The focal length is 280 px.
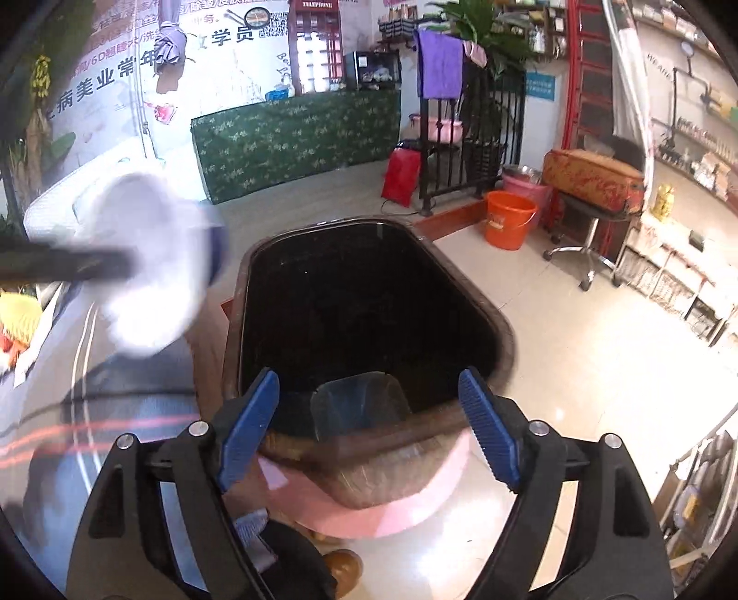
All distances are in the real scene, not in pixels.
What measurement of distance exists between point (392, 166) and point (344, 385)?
1.406 metres

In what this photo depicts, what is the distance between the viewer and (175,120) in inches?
63.26

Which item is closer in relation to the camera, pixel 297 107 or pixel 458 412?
pixel 458 412

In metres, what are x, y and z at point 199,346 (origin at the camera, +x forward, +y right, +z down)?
(0.219, -0.154, 0.042)

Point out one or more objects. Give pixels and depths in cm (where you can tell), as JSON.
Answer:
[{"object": "bowl", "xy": [152, 268]}, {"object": "orange bucket", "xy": [510, 219], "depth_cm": 129.4}, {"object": "bin", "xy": [503, 337], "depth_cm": 18.6}]

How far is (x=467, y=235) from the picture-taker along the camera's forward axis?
1.556m

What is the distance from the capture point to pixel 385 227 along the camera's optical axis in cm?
35.8

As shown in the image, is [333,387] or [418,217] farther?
[418,217]

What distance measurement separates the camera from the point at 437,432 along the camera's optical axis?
14.2 cm

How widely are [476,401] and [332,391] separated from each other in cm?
43.3

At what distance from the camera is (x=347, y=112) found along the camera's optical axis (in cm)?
209.6

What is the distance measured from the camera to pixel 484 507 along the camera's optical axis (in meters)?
0.526

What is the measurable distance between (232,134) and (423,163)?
1.481 meters

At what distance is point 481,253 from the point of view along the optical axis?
4.583 ft

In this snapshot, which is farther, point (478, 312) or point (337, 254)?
point (337, 254)

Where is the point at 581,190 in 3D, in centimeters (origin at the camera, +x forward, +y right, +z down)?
(96.8, 95.8, -49.7)

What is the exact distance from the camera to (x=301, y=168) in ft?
7.021

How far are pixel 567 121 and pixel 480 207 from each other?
841 millimetres
